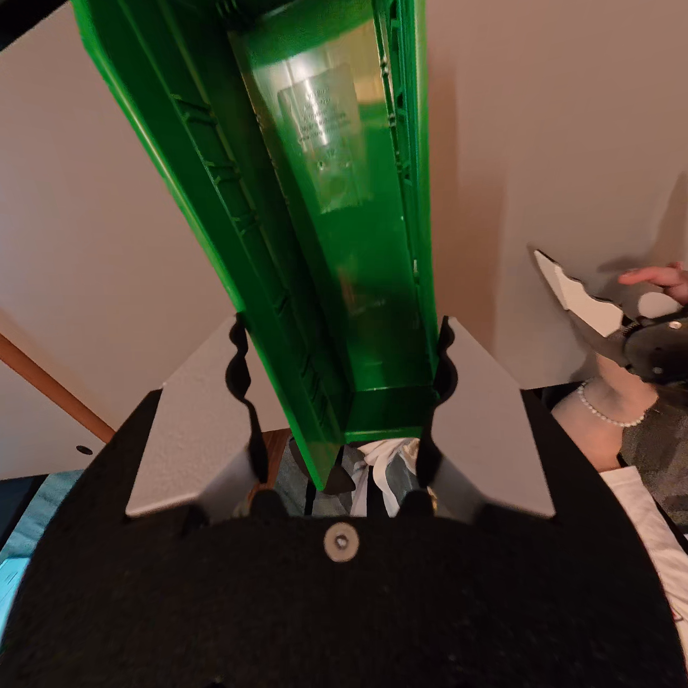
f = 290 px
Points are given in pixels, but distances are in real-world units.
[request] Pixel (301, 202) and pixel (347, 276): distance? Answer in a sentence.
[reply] A string stretched from pixel (301, 202) to pixel (347, 276) would measure 5.8 centimeters.
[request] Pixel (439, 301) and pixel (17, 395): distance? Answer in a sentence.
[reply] A string stretched from pixel (439, 301) to pixel (17, 395) would measure 79.5 centimeters.
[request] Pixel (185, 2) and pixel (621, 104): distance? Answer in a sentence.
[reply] A string stretched from pixel (185, 2) to pixel (621, 104) would measure 35.3 centimeters.
